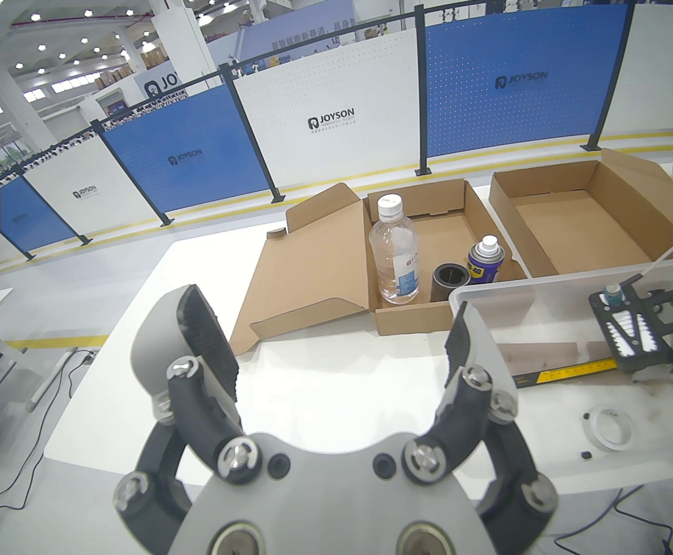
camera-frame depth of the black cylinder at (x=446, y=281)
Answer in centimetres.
37.1 centimetres
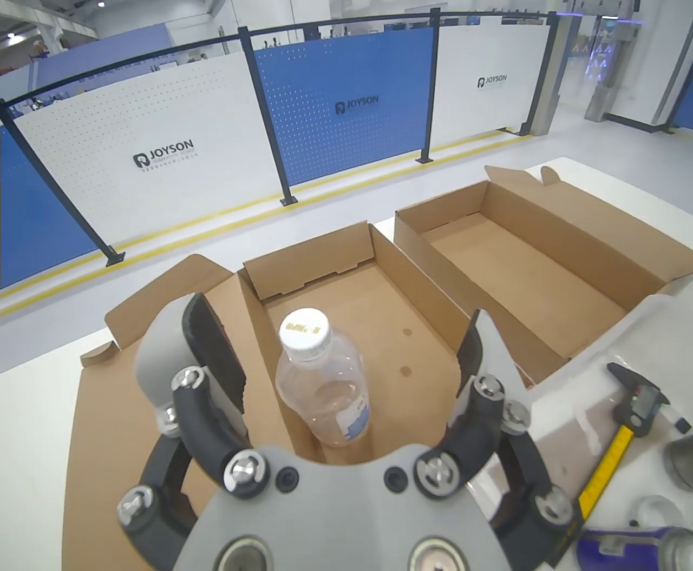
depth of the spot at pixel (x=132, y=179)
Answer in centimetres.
176.9 centimetres
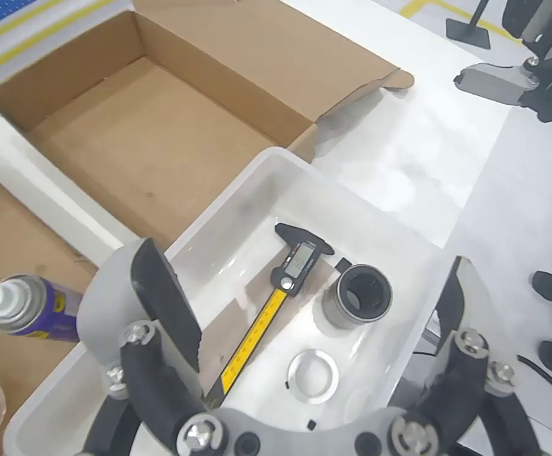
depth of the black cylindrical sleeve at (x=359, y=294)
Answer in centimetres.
26.2 centimetres
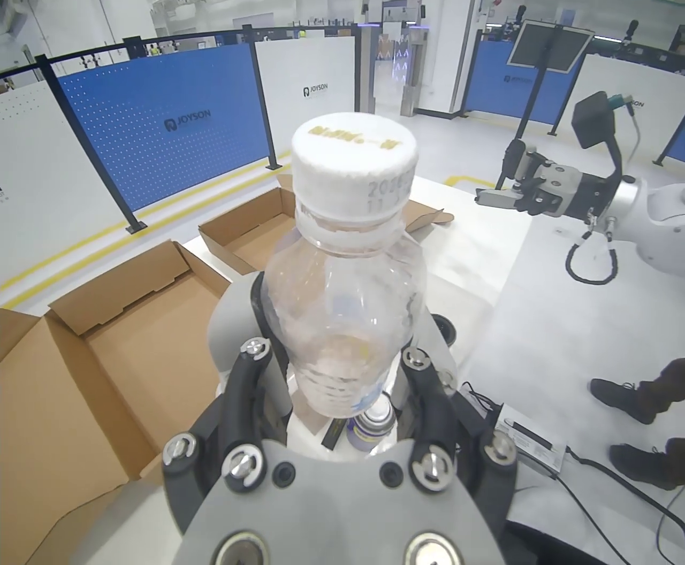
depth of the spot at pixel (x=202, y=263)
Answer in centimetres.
42.7 centimetres
